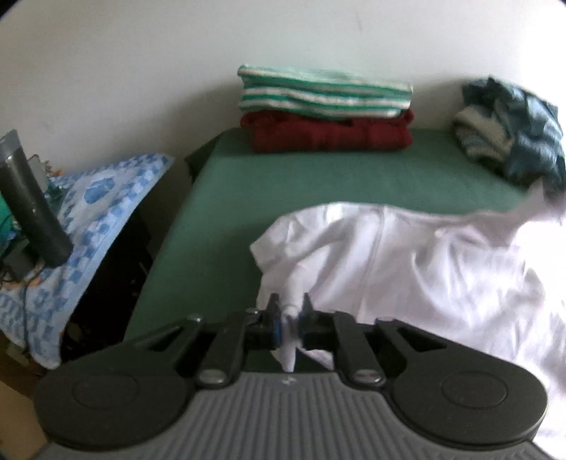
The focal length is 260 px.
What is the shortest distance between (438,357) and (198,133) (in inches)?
22.93

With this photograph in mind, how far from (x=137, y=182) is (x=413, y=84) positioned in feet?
1.866

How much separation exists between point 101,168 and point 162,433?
607mm

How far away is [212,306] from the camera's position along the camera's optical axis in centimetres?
21.0

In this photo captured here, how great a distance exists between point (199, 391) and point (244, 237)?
0.729ft

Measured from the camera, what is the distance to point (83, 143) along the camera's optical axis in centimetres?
49.6

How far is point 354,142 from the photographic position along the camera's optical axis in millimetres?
393

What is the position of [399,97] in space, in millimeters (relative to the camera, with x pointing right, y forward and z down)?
(167, 355, -220)

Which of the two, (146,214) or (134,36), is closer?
(134,36)

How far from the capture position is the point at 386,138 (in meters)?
0.387

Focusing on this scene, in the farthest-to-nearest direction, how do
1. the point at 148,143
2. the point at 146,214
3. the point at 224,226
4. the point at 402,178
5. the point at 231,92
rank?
the point at 146,214
the point at 148,143
the point at 231,92
the point at 402,178
the point at 224,226

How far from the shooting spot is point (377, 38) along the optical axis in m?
0.385

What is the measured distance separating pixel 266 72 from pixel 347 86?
0.122 metres

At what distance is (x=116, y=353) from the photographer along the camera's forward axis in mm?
61

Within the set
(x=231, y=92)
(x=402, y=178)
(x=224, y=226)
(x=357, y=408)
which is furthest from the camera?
(x=231, y=92)

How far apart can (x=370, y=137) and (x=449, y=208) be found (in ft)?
0.548

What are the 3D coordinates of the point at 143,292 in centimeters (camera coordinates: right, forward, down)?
(-14.4, 22.2, 5.2)

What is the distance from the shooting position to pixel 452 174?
0.361m

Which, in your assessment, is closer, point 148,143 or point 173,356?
point 173,356

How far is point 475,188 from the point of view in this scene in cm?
33.5

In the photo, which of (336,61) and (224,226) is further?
(336,61)

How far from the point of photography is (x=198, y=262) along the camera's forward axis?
0.248 m

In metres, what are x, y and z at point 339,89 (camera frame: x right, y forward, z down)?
(0.068, 0.351, -0.221)
